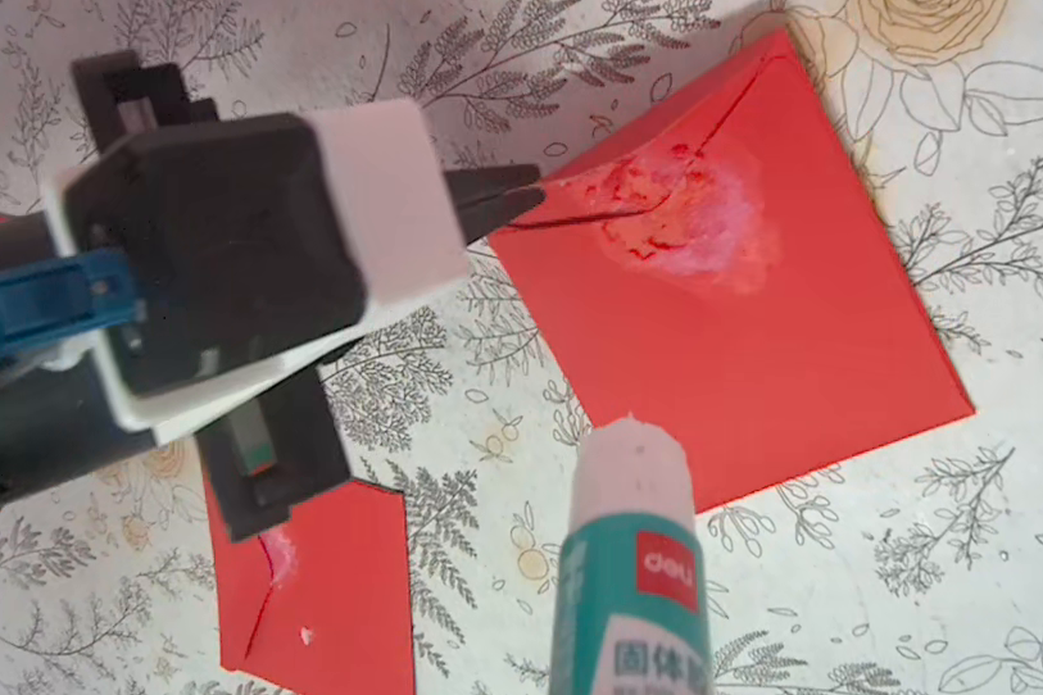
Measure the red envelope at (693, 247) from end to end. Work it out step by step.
Physical size ~ 10.7 cm
Opposite edges: (632, 123), (805, 472)
Size in the image = sqrt((805 - 632)**2 + (472 - 123)**2) = 390 px
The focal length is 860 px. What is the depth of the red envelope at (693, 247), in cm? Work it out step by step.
Distance from the camera = focal length * physical size / size in the image = 860 * 10.7 / 390 = 23.6 cm
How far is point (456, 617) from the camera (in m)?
0.33
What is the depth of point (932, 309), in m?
0.22
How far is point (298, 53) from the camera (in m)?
0.29
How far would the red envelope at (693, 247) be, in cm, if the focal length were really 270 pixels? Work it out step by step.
Distance from the camera = focal length * physical size / size in the image = 270 * 10.7 / 390 = 7.4 cm
